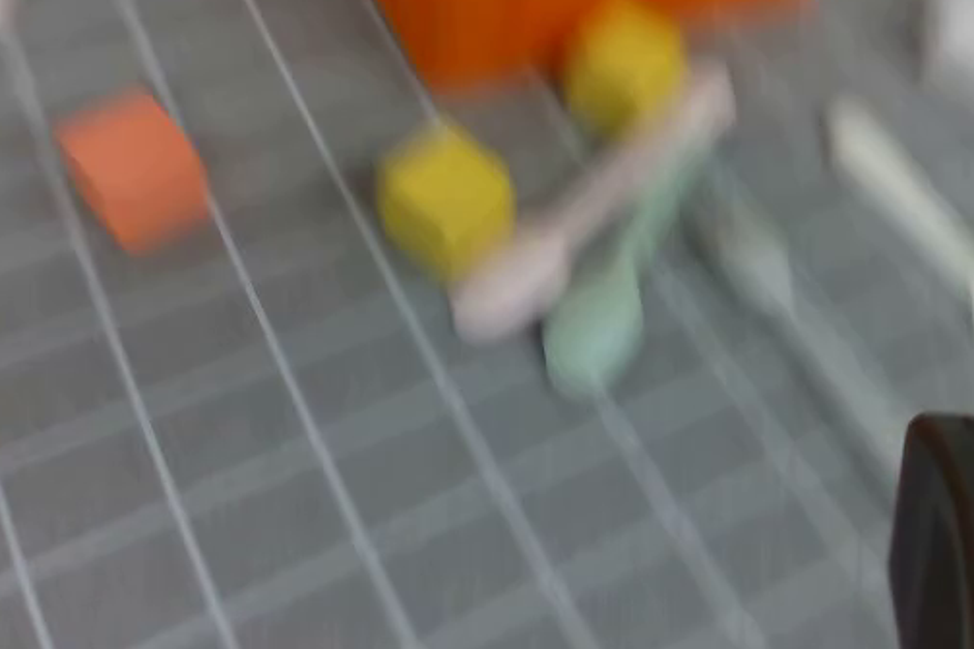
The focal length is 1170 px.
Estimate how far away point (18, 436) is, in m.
0.383
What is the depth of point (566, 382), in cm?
41.5
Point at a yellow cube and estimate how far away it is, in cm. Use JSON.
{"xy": [444, 188], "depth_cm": 41.5}
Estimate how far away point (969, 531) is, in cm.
8.7
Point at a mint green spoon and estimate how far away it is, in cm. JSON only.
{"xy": [593, 328], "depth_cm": 42.2}
